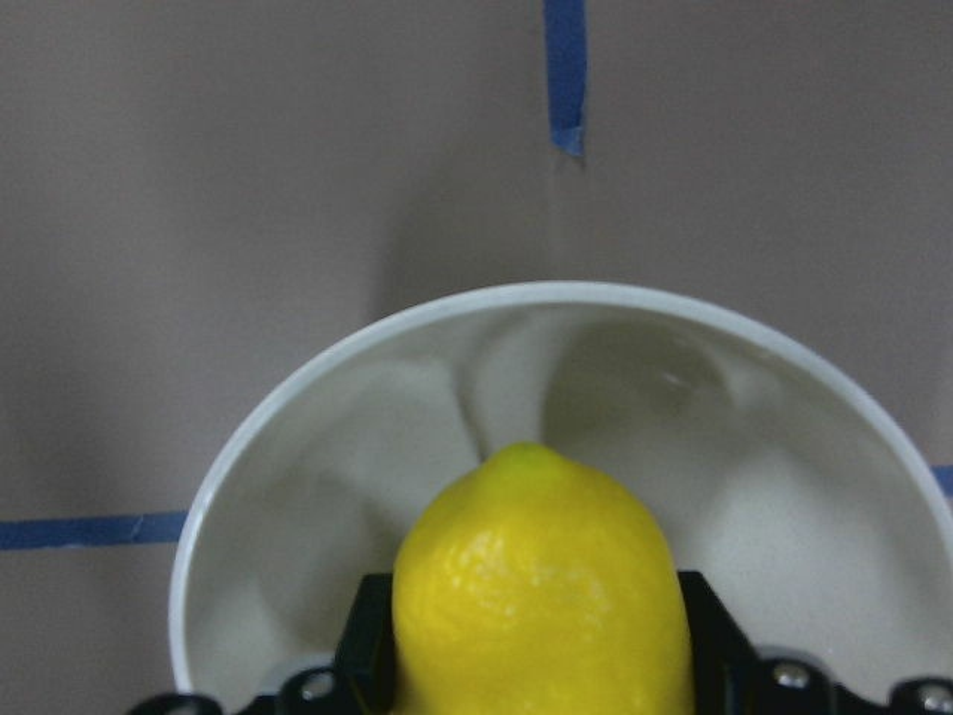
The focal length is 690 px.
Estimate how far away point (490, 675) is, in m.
0.115
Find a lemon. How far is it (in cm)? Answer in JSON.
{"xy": [538, 595], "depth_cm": 11.7}
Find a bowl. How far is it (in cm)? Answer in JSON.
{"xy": [785, 490], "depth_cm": 18.0}
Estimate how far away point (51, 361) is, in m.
0.200
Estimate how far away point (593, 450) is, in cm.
19.3
